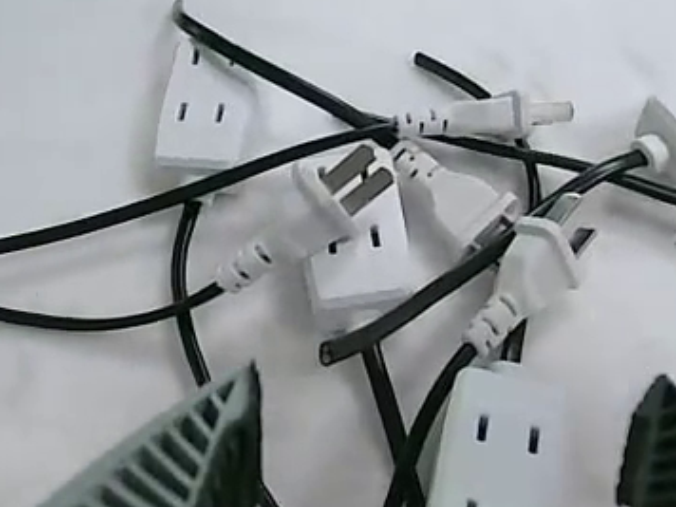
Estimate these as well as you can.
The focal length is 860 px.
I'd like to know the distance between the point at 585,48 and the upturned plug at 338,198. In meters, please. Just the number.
0.098
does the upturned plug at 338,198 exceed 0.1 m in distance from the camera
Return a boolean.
true
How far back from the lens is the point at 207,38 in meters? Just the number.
0.244
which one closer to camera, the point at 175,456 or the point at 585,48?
point at 175,456
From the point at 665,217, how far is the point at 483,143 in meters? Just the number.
0.051
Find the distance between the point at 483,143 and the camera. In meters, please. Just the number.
0.234
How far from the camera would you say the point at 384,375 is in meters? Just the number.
0.209
